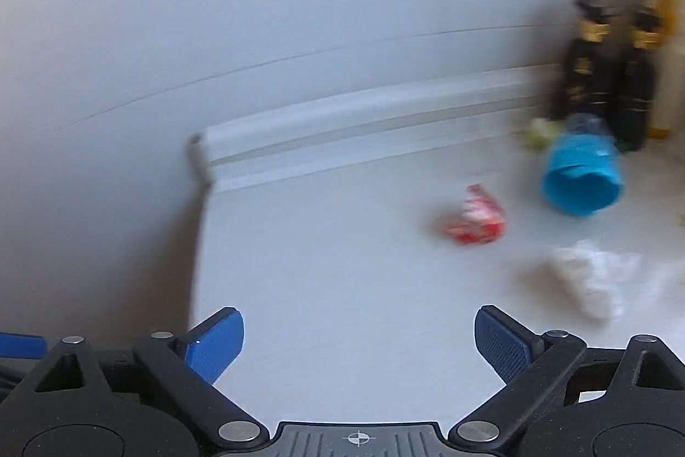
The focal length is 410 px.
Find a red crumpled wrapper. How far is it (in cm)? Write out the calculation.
Pixel: (472, 217)
Edges: (466, 244), (492, 197)
Size in the image = √((492 − 466)² + (244 − 197)²) = 54 px
True size ≈ 4.1 cm
Depth = focal length × true size / size in the image = 410 × 4.1 / 54 = 31.1 cm
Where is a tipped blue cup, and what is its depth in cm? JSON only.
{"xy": [582, 177], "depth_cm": 29.4}
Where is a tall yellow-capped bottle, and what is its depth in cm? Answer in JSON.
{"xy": [678, 27], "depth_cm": 28.3}
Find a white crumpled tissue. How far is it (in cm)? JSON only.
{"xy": [586, 275], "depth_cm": 24.0}
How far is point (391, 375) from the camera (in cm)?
23.1
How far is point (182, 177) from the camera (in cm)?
38.2
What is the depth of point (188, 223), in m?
0.42
